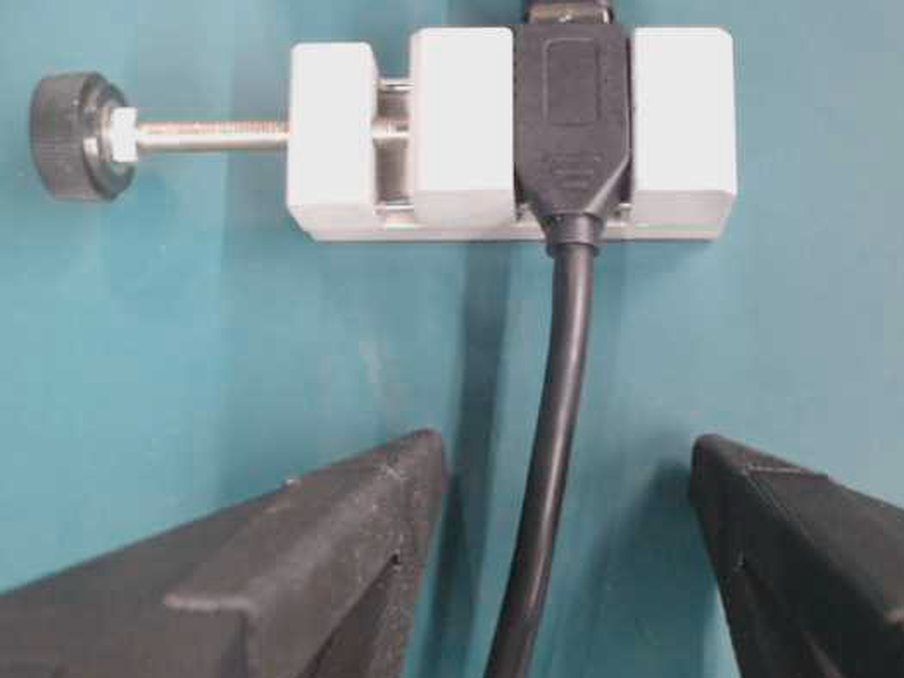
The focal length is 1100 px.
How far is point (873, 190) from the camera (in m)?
0.171
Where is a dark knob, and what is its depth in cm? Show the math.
Position in the image: (75, 104)
Opposite edges: (73, 75), (86, 200)
Span in pixels = √((86 - 73)² + (200 - 75)²) = 126 px
True span ≈ 1.7 cm
Distance = focal length · true span / span in pixels = 1100 · 1.7 / 126 = 14.8 cm
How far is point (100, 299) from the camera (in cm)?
17.0
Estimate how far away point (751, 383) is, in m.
0.165
